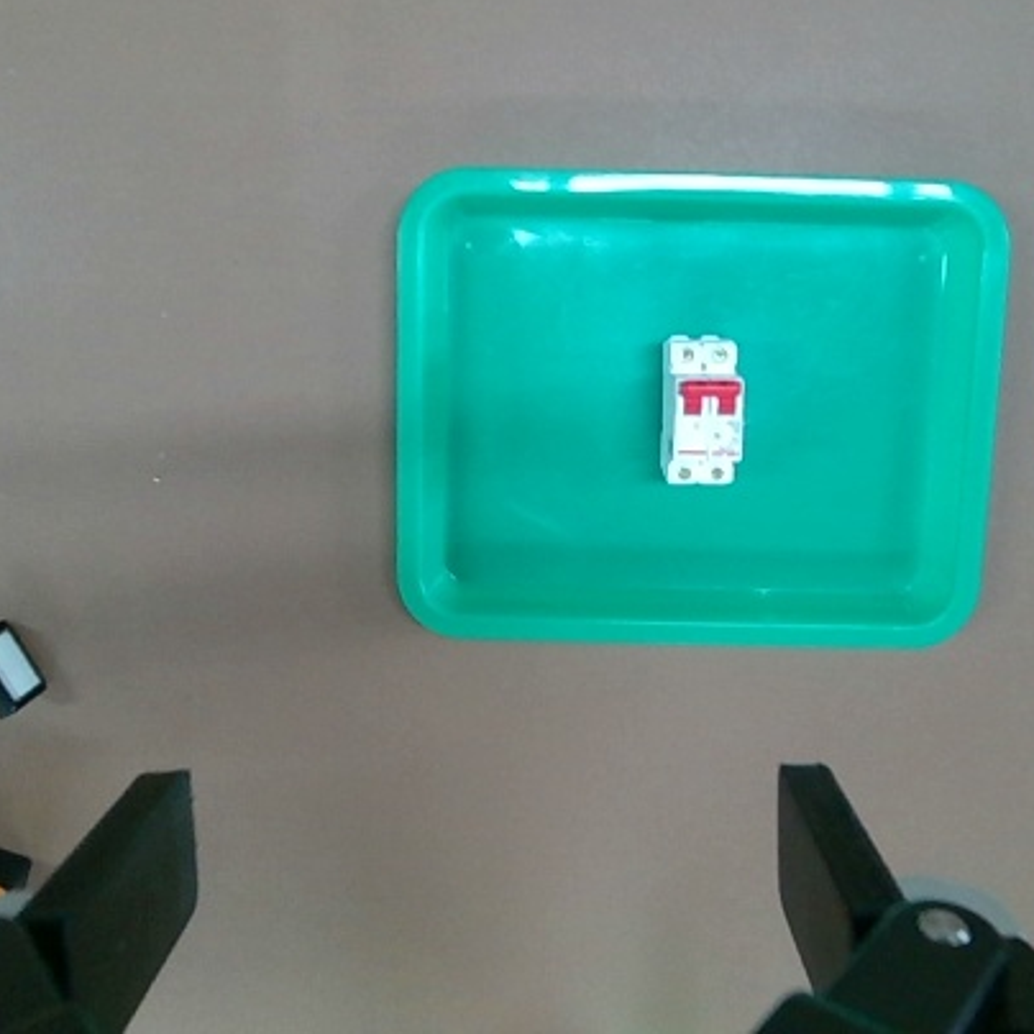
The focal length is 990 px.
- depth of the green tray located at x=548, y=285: 56.6 centimeters
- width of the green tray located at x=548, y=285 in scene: 32.9 centimeters
